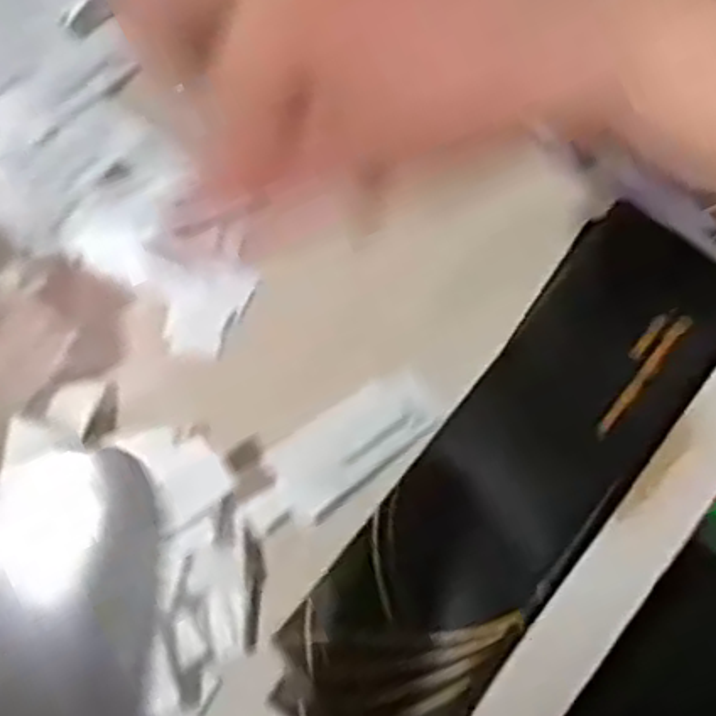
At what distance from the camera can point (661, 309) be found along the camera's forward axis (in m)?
0.491

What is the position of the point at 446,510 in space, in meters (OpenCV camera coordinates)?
(0.042, 0.071, 0.458)

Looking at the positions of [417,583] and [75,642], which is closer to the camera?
[75,642]

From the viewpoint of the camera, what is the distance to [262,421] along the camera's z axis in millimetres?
505

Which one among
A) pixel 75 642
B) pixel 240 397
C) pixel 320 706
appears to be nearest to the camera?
pixel 75 642

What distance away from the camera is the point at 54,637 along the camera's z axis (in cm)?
30.7

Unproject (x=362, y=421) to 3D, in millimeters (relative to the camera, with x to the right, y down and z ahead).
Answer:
(3, 31, 486)

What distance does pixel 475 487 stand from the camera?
18.11 inches

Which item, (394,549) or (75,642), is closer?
(75,642)

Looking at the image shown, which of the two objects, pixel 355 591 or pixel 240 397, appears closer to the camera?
pixel 355 591

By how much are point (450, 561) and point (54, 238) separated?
0.258m

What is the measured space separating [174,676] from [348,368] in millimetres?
165

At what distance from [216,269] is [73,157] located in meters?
0.094

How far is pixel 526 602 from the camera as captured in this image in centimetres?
45.3

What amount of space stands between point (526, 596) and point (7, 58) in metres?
0.384

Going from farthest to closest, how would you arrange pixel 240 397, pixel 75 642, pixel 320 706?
pixel 240 397 > pixel 320 706 > pixel 75 642

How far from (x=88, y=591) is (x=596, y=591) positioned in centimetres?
27.7

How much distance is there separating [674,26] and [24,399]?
1.134ft

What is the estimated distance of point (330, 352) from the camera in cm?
51.3

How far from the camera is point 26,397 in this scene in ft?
1.613

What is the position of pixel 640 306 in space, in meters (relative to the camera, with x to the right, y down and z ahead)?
(0.145, -0.026, 0.492)

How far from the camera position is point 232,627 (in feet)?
1.518

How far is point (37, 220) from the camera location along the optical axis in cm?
51.8
